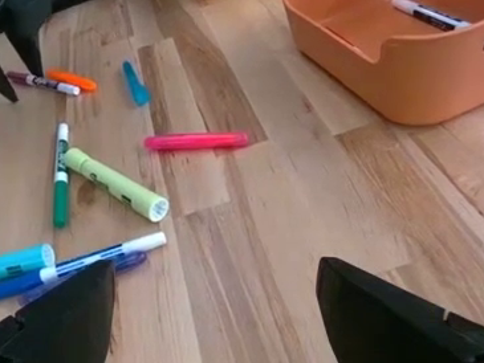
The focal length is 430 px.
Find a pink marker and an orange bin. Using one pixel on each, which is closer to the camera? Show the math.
Pink marker: at (179, 141), depth ~ 35.4 cm
Orange bin: at (424, 73), depth ~ 25.8 cm
Comparison: 25.8 < 35.4
Answer: orange bin
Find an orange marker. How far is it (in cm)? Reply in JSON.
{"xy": [61, 76], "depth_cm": 49.8}
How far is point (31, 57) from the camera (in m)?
0.501
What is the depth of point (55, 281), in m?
0.295
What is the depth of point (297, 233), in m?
0.273
